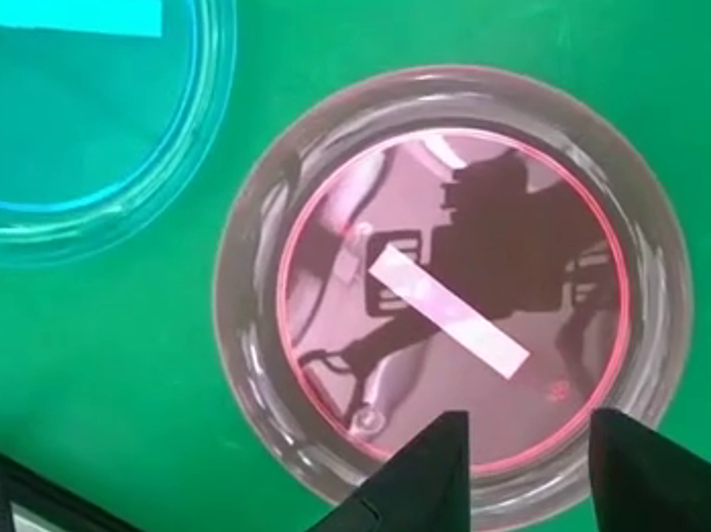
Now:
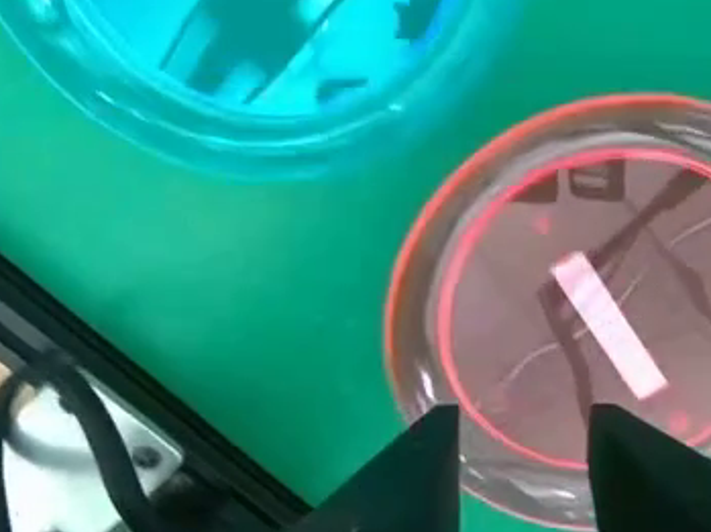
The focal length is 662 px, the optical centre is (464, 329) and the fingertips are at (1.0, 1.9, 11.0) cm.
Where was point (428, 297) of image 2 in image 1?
[263, 329]
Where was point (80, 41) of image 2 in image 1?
out of view
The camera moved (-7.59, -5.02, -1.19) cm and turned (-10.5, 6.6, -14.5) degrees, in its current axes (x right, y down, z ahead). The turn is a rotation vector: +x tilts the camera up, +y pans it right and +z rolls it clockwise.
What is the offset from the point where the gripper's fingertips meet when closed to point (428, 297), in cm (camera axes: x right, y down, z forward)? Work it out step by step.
Same point in image 1: (263, 329)
Lens distortion: small
Without the rotation = (263, 329) rotated by (10.5, -6.6, 14.5) degrees = (194, 140)
Parallax in x = 194 - 428 = -234 px
Pixels from centre = 194 - 464 = -270 px
Depth = (focal length * move right - pixels from centre * move ahead) / parallax = (662 * (-7.59) - (-270) * (-1.19)) / (-234) = (-5024.58 - 321.3) / (-234) = -5345.88 / (-234) = 22.8 cm
Right of the camera = (x - centre x) * depth / focal length = (428 - 464) * 22.8 / 662 = -1.2 cm
Down from the camera = (y - centre y) * depth / focal length = (297 - 329) * 22.8 / 662 = -1.1 cm
Offset = (right, down, depth) - fingertips = (-1.2, -1.1, 22.8) - (1.0, 1.9, 11.0) = (-2.2, -3.0, 11.8) cm
Is that point where the fingertips would close? no
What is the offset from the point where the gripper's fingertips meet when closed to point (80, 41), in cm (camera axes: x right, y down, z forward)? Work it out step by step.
Same point in image 1: out of view, so can't triangulate
Depth ~ 20.0 cm
Right of the camera = (x - centre x) * depth / focal length = (80 - 464) * 20.0 / 662 = -11.6 cm
Down from the camera = (y - centre y) * depth / focal length = (41 - 329) * 20.0 / 662 = -8.7 cm
Offset = (right, down, depth) - fingertips = (-11.6, -8.7, 20.0) - (1.0, 1.9, 11.0) = (-12.6, -10.6, 9.0) cm
Is that point where the fingertips would close? no
